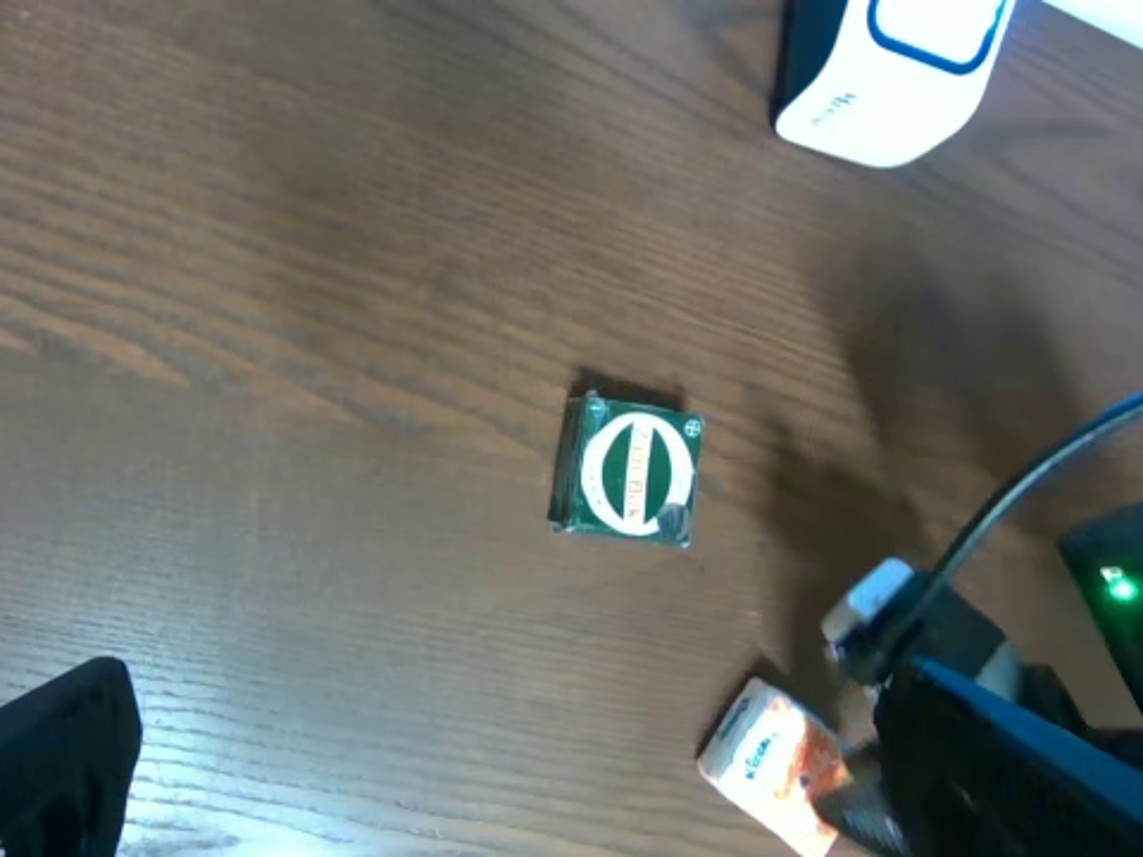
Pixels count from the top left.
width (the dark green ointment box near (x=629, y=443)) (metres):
0.066
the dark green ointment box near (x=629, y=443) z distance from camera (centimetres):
35.9
